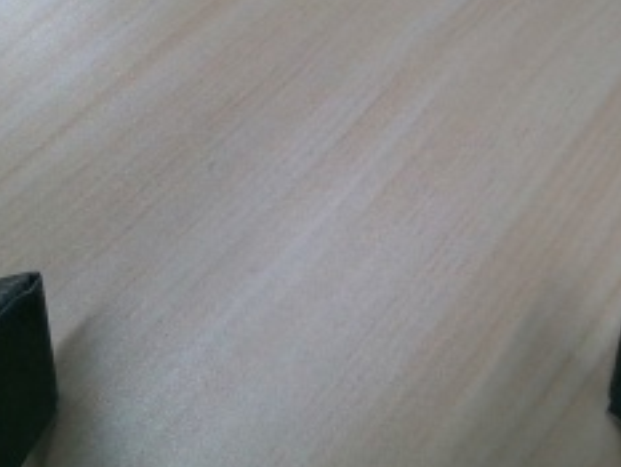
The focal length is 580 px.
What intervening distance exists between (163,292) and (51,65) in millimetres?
65

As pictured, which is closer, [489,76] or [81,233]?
[81,233]

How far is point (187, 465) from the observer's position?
0.305 feet

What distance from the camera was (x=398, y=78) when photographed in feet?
0.446

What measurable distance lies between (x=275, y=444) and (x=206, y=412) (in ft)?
0.043

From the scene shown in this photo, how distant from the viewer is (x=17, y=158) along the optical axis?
0.394 feet

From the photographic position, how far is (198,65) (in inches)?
5.32

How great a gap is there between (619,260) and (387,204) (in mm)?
46

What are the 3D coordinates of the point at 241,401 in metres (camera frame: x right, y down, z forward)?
(-0.012, 0.029, 0.099)

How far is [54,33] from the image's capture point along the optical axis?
13.8cm

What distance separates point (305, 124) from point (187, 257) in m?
0.040

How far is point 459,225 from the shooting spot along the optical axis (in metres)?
0.118

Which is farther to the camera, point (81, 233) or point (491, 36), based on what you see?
point (491, 36)

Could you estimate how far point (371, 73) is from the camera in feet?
0.448

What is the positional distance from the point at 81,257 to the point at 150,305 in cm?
1.8

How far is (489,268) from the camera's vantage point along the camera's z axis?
11.4 cm

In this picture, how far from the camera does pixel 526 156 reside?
0.127 meters

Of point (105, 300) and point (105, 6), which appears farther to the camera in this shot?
point (105, 6)

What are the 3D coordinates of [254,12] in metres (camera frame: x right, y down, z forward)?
(-0.014, -0.054, 0.144)

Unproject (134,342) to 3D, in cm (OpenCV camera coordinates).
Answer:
(-3.2, 2.0, 10.3)

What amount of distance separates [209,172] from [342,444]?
0.060m
